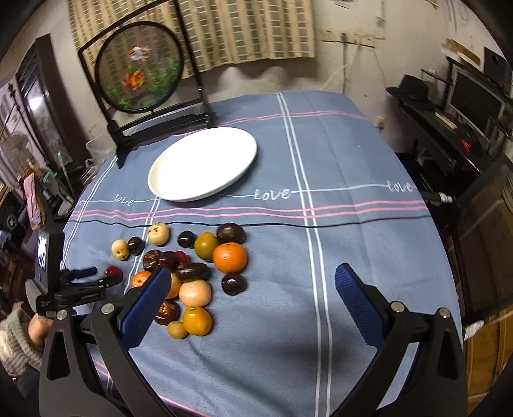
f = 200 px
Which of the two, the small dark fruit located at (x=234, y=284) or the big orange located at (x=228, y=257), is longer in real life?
the big orange
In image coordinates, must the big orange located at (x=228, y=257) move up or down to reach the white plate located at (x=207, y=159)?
up
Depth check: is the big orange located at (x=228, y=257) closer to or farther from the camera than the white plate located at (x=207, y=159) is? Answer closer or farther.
closer
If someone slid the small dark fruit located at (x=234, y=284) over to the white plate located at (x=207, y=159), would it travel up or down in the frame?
up
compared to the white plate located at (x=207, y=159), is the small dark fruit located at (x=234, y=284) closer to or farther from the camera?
closer
